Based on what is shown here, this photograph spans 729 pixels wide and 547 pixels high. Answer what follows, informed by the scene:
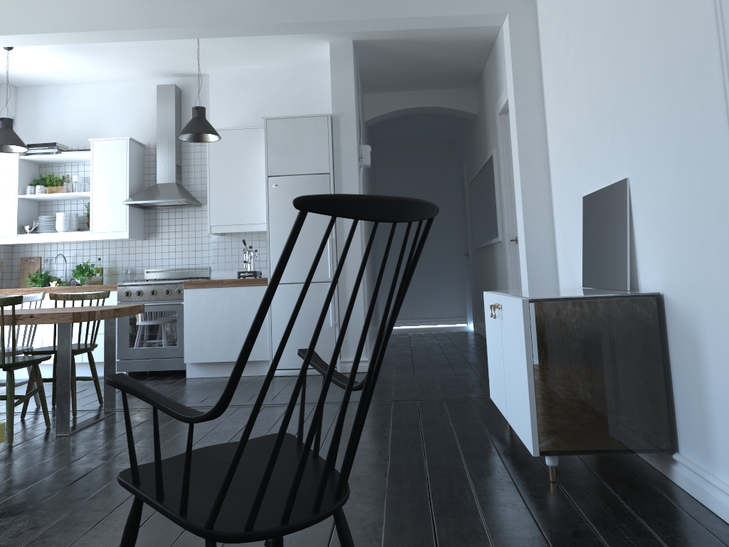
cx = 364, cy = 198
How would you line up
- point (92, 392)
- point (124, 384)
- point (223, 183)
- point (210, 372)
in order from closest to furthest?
point (124, 384) < point (92, 392) < point (210, 372) < point (223, 183)

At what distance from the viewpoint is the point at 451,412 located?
3841 mm

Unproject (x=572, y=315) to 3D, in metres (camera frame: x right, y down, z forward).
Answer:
(2.40, 1.34, 7.23)

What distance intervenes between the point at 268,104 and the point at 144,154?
1472 mm

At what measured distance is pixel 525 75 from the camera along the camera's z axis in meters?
4.36

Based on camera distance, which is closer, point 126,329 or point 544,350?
point 126,329

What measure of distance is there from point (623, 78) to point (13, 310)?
3.48 meters

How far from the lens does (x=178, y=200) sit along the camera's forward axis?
617cm

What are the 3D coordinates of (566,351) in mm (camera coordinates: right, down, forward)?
(2274, 1720, 7063)

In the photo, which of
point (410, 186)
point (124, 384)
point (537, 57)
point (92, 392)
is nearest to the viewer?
point (124, 384)

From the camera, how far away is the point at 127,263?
6.66 m

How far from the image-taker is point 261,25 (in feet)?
15.0

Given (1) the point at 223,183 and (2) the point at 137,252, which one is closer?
(1) the point at 223,183

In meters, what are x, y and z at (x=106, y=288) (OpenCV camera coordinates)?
(-2.52, 0.87, 6.12)

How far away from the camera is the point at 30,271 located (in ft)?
21.9

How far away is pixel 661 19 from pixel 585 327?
5.56m

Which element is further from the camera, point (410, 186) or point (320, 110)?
point (410, 186)

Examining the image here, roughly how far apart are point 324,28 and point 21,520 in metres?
3.50

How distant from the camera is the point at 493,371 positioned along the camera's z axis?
3452 millimetres

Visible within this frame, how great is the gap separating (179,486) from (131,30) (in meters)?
3.84

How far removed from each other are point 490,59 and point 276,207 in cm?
273

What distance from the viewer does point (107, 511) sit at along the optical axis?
7.85ft

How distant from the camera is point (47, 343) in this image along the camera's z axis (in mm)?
6094
